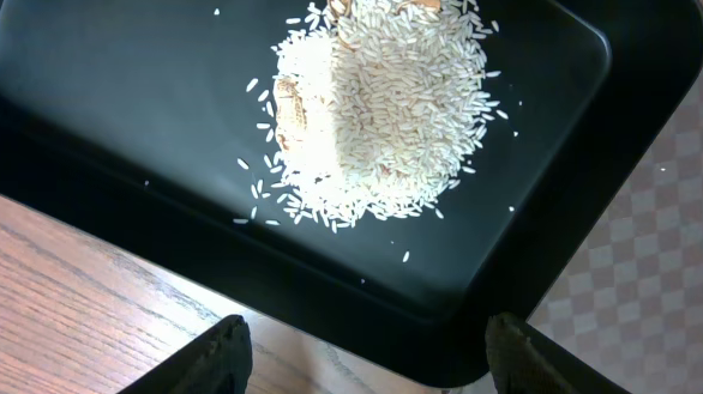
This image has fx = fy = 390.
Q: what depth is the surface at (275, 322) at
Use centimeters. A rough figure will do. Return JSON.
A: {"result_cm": 21}
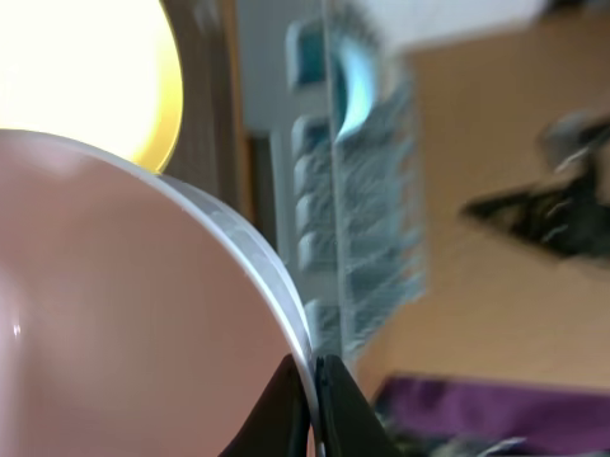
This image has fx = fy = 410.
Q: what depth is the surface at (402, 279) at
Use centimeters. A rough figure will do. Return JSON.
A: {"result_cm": 76}
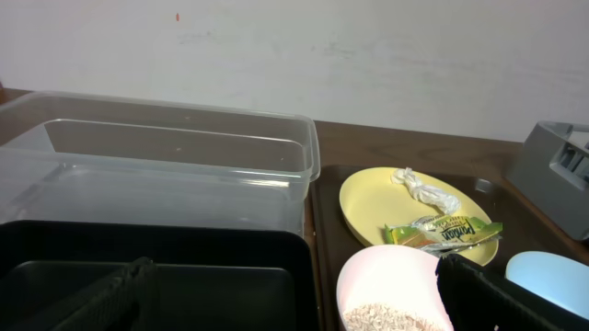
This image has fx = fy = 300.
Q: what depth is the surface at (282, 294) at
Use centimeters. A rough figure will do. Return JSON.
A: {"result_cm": 27}
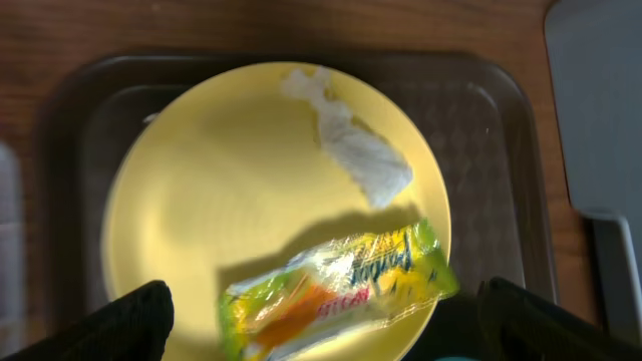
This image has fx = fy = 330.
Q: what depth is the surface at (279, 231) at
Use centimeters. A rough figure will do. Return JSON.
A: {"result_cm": 19}
